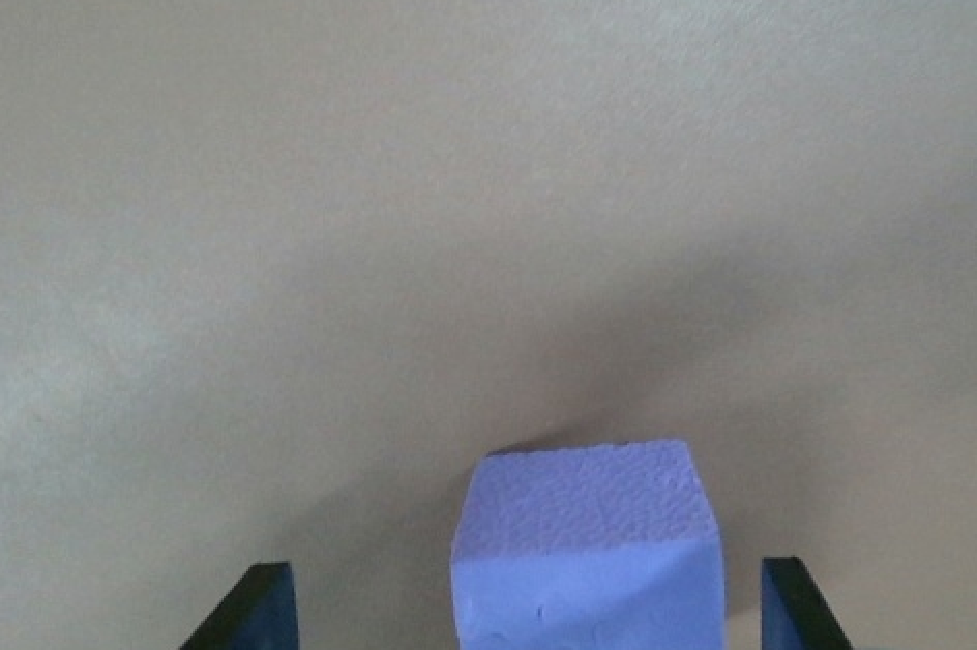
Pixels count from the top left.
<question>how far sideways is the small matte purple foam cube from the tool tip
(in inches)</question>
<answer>0.4 inches right</answer>
